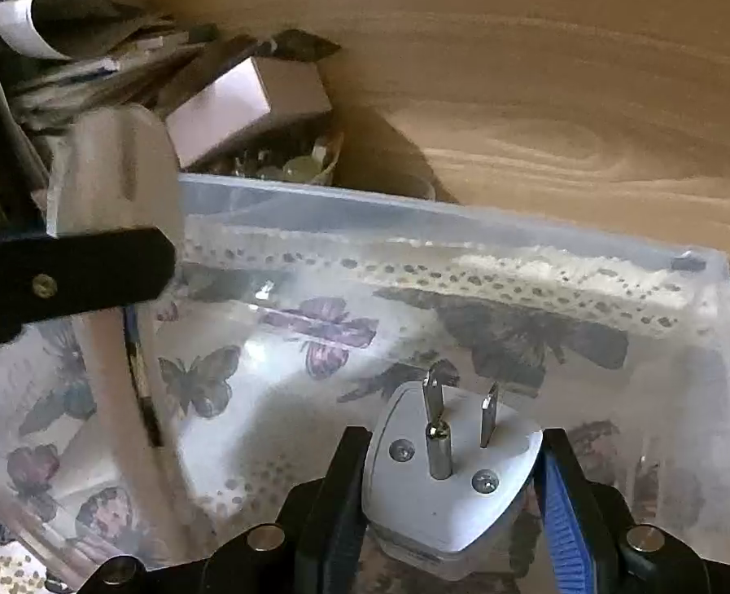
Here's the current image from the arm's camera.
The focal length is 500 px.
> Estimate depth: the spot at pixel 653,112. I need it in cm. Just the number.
22.9
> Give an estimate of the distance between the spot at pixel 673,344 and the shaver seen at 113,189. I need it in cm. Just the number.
23.1
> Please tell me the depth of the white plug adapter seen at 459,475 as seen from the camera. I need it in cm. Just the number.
9.8
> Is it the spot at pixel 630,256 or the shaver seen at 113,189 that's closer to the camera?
shaver seen at 113,189
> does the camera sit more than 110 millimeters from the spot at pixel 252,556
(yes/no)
no
